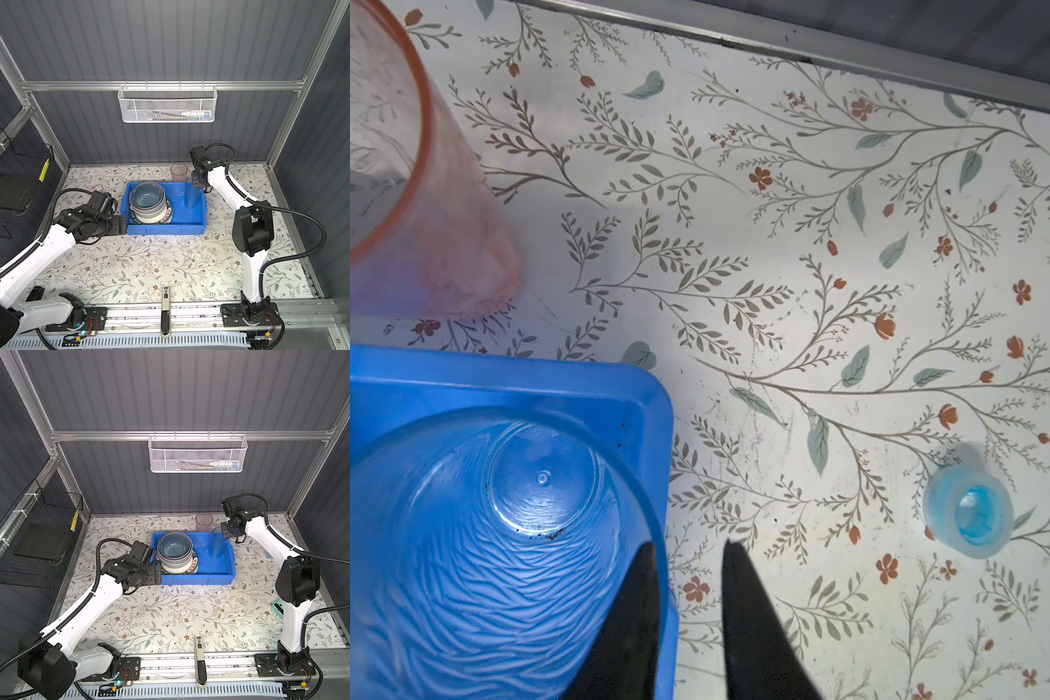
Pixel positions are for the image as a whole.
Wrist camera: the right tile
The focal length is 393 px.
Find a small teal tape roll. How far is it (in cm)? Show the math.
Position in the image: (969, 515)
Opposite edges: (950, 545), (989, 473)
Size in the image = √((989 - 950)² + (545 - 473)²) = 82 px
Actual size ≈ 5.0 cm
Distance = focal length · actual size / size in the image = 393 · 5.0 / 82 = 24.0 cm
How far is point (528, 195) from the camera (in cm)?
23.7
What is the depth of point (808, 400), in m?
0.26
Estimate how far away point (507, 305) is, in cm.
23.1
